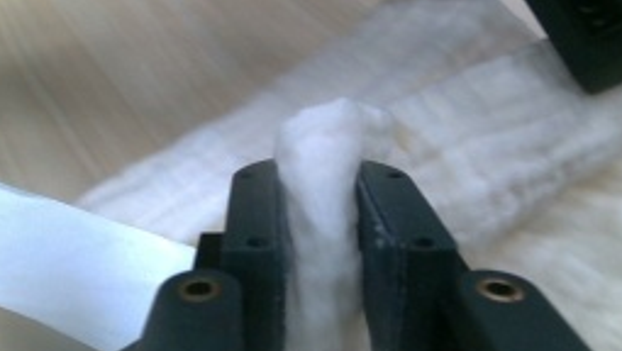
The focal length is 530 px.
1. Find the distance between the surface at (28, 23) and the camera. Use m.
About 0.235 m from the camera.
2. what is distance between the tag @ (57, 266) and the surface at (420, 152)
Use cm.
Straight line: 10.5 cm.
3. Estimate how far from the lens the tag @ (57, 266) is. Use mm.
147 mm.
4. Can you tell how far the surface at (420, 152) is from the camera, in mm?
About 133 mm.
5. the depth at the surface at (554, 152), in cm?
14.1 cm.
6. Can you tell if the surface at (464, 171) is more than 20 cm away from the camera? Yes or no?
no
